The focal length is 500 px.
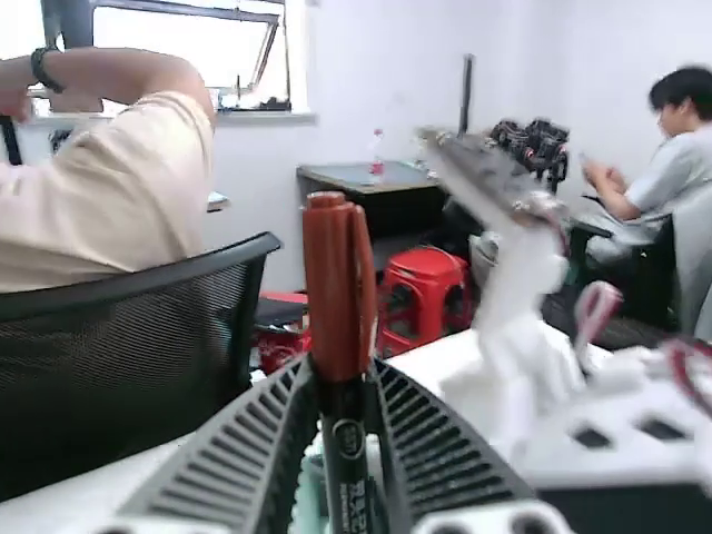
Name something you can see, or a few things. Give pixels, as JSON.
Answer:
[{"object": "brown-capped marker", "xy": [334, 279]}]

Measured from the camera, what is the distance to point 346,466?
0.13 m

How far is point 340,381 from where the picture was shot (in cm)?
11.8
